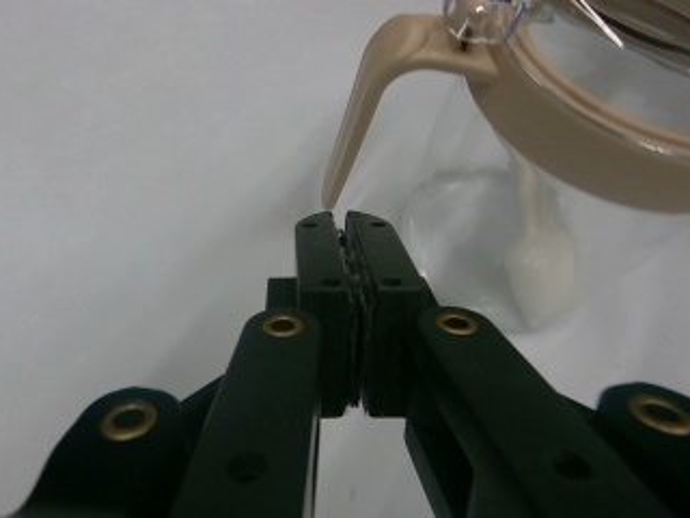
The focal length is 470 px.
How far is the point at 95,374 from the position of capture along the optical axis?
14.4 cm

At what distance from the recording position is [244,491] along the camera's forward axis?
48 mm

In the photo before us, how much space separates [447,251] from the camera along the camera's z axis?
190mm

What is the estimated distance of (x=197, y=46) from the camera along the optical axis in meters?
0.233

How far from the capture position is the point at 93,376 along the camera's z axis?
5.65 inches

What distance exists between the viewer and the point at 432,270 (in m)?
0.185

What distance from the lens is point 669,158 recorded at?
4.64 inches

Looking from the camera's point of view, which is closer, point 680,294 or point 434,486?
point 434,486

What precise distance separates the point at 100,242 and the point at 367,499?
0.420 feet

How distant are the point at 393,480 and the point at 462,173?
13.3 cm

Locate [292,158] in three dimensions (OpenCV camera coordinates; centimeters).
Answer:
(-2.4, -4.4, 20.4)

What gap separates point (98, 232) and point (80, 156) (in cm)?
4.0

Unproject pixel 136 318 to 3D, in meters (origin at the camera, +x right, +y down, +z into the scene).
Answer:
(-0.072, 0.020, 0.156)

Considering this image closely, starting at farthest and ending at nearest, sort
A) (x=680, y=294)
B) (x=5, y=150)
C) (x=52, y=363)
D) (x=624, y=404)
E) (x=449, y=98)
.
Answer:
(x=449, y=98)
(x=680, y=294)
(x=5, y=150)
(x=52, y=363)
(x=624, y=404)

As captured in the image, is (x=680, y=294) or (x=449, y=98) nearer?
(x=680, y=294)

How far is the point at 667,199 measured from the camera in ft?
0.416

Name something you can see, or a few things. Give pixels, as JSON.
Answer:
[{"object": "tan clasp", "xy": [363, 102]}]

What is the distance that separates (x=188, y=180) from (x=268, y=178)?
0.033 metres
